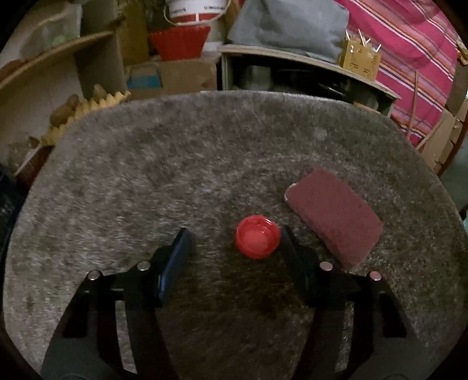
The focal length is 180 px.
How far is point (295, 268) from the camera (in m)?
0.084
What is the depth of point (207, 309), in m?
0.092
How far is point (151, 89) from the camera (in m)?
0.518
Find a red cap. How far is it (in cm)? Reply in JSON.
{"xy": [257, 235], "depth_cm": 11.7}
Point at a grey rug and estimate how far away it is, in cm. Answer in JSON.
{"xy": [135, 172], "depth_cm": 16.1}
